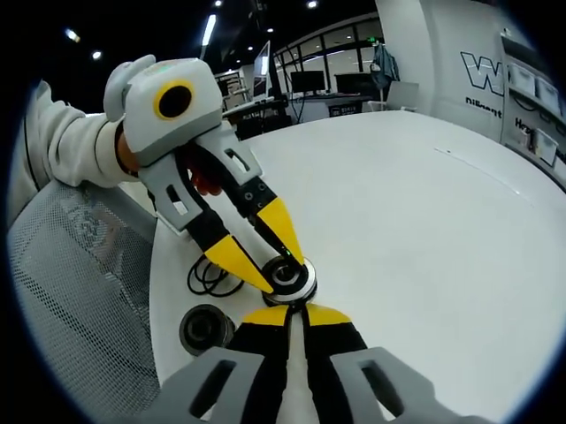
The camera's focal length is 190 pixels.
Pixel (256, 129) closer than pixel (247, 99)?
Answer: Yes
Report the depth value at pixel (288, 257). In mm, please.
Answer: 128 millimetres
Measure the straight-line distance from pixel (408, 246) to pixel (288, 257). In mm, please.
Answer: 108 millimetres
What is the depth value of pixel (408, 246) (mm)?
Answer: 143 millimetres
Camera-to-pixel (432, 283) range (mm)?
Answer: 109 millimetres
